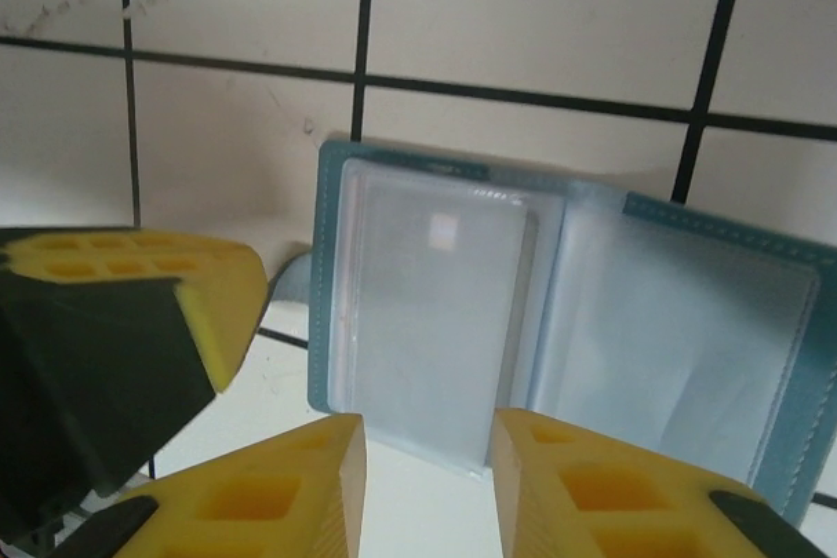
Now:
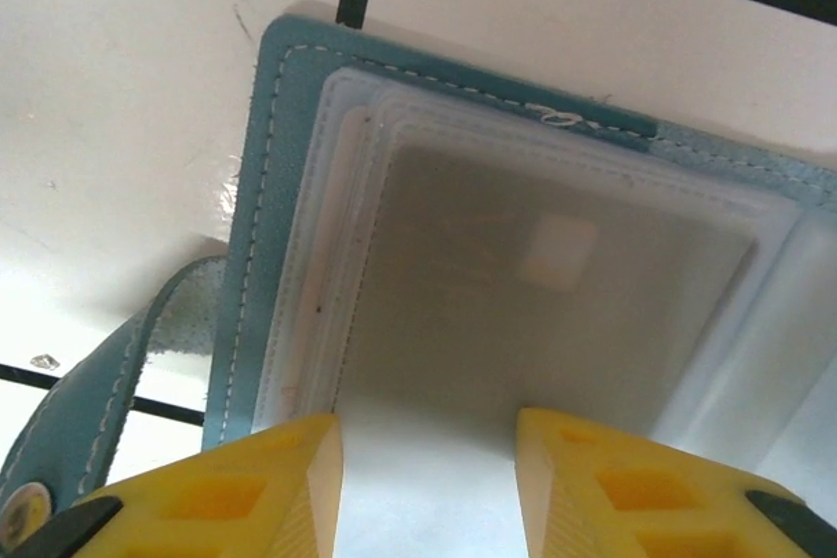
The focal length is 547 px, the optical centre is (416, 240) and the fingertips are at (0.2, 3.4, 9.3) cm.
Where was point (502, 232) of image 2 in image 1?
[417, 224]
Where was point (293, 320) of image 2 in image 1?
[338, 278]
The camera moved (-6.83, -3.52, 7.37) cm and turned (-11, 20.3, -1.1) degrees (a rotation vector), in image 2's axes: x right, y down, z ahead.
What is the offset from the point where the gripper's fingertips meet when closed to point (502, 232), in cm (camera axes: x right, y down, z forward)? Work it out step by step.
Match in image 1: (417, 224)
Lens distortion: small
Without the rotation = (417, 224) rotated by (11, -20.3, 1.1) degrees = (213, 109)
Disparity in x = 213 − 502 = -289 px
Pixels from centre = 213 − 416 = -203 px
Depth = (focal length × move right − pixels from centre × move ahead) ÷ disparity = (547 × (-6.83) − (-203) × 7.37) ÷ (-289) = (-3736.01 − (-1496.11)) ÷ (-289) = -2239.9 ÷ (-289) = 7.8 cm
Right of the camera = (x − centre x) × depth ÷ focal length = (502 − 416) × 7.8 ÷ 547 = 1.2 cm
Down from the camera = (y − centre y) × depth ÷ focal length = (232 − 240) × 7.8 ÷ 547 = -0.1 cm
Offset = (right, down, depth) − fingertips = (1.2, -0.1, 7.8) − (0.2, 3.4, 9.3) = (1.0, -3.5, -1.5) cm
Between the fingers? no
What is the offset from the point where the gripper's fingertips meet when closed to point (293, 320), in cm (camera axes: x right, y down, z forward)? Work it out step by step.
Match in image 1: (338, 278)
Lens distortion: small
Without the rotation = (338, 278) rotated by (11, -20.3, 1.1) degrees = (119, 166)
Disparity in x = 119 − 293 = -174 px
Pixels from centre = 119 − 416 = -297 px
Depth = (focal length × move right − pixels from centre × move ahead) ÷ disparity = (547 × (-6.83) − (-297) × 7.37) ÷ (-174) = (-3736.01 − (-2188.89)) ÷ (-174) = -1547.12 ÷ (-174) = 8.9 cm
Right of the camera = (x − centre x) × depth ÷ focal length = (293 − 416) × 8.9 ÷ 547 = -2.0 cm
Down from the camera = (y − centre y) × depth ÷ focal length = (320 − 240) × 8.9 ÷ 547 = 1.3 cm
Offset = (right, down, depth) − fingertips = (-2.0, 1.3, 8.9) − (0.2, 3.4, 9.3) = (-2.2, -2.1, -0.4) cm
Between the fingers? no
